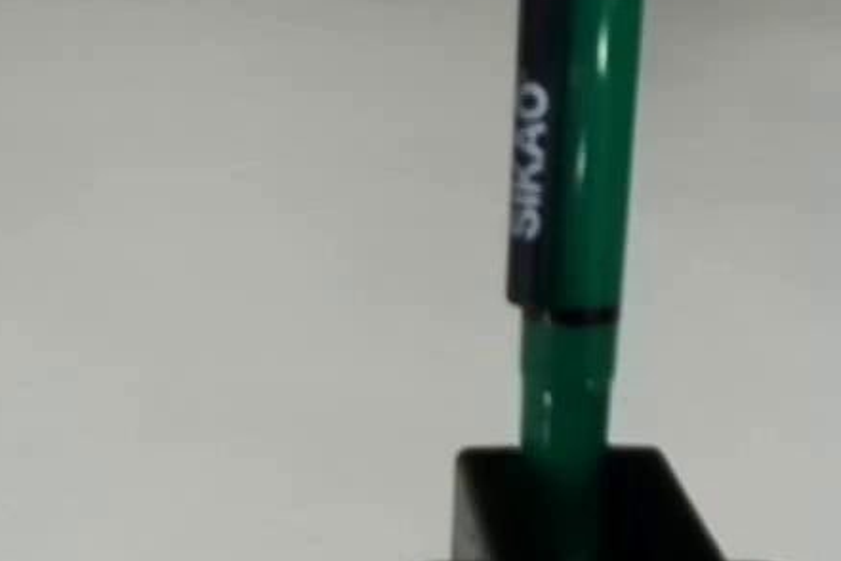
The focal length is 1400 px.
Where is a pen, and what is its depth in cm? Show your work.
Location: (576, 174)
Endpoints: (511, 210), (629, 218)
Apparent size = sqrt((629 - 511)^2 + (218 - 210)^2) = 118 px
Real size ≈ 1.2 cm
Distance from the camera = focal length * real size / apparent size = 1400 * 1.2 / 118 = 14.2 cm
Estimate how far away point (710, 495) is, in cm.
52.4
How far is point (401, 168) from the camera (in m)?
0.498
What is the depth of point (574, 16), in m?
0.141
